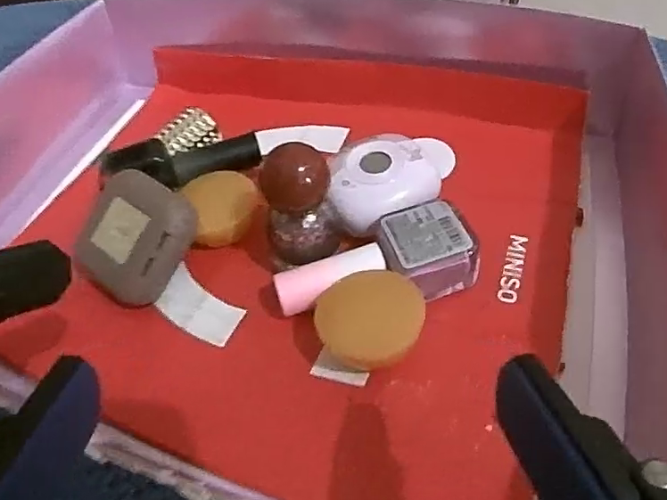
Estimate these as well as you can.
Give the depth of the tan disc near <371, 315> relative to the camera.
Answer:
approx. 18.1 centimeters
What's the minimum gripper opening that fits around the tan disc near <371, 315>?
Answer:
approx. 3.7 centimeters
